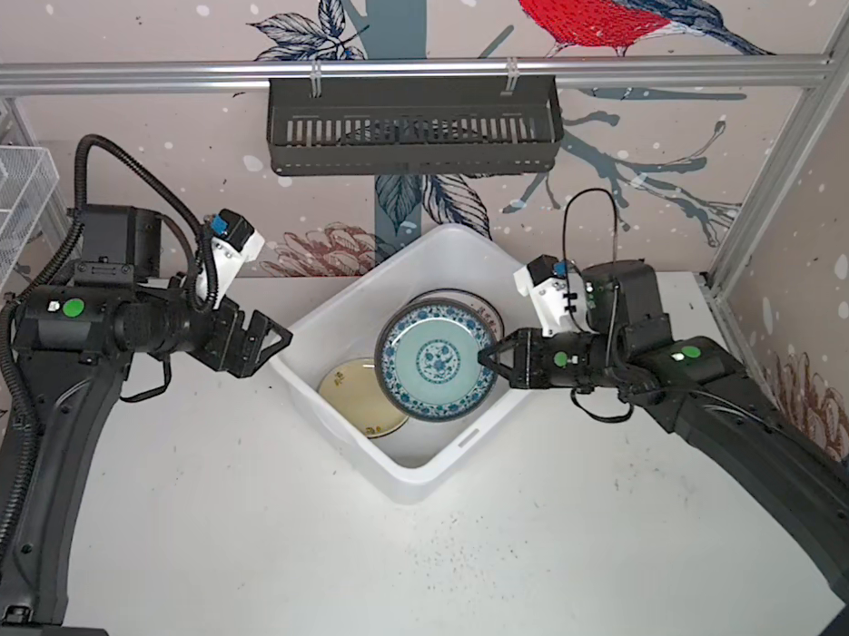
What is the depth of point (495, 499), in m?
0.96
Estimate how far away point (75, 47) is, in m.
0.94
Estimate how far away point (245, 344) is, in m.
0.65
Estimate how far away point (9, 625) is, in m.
0.40
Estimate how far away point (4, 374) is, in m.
0.46
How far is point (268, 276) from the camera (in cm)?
126.7
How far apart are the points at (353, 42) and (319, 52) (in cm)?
5.2
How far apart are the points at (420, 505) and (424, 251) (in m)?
0.41
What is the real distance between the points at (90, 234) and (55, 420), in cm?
17.0
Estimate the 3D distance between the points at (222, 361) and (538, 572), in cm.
53.7
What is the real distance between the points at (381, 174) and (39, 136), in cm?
54.6
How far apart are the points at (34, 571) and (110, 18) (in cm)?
78.5
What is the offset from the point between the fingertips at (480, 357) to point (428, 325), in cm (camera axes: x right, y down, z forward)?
-6.3, -3.9, 1.0
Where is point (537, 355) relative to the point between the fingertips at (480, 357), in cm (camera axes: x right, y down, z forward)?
4.5, -0.4, -9.4
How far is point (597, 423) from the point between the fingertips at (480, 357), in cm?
16.4
